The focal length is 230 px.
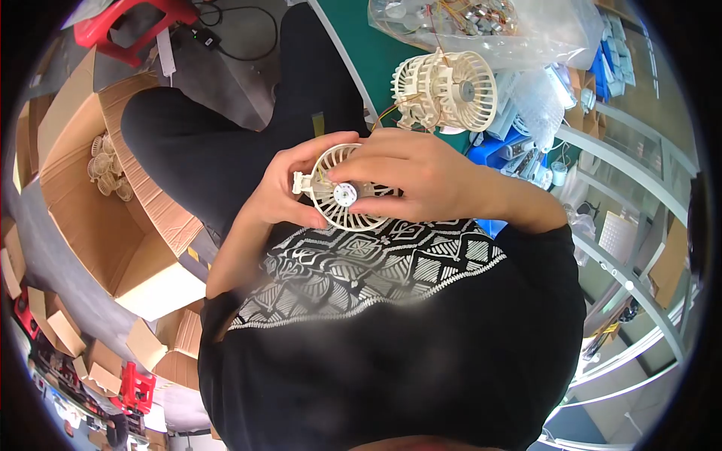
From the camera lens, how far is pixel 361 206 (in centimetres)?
21.7

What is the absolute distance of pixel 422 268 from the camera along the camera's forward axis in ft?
0.780

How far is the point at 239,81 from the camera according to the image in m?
0.640

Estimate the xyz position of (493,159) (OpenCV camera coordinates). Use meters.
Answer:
(0.256, -0.127, 0.353)

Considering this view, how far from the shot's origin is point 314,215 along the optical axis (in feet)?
0.685

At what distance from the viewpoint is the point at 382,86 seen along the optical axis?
0.231 metres

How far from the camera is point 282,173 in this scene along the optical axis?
227mm

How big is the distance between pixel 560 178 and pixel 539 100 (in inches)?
14.24

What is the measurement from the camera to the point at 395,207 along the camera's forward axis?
0.673 feet

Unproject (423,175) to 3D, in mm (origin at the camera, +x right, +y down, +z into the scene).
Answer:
(53, -40, 164)

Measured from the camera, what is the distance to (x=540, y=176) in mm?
356

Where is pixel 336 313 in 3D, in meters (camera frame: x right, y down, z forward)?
(-0.018, 0.088, 0.230)

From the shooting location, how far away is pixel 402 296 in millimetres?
220
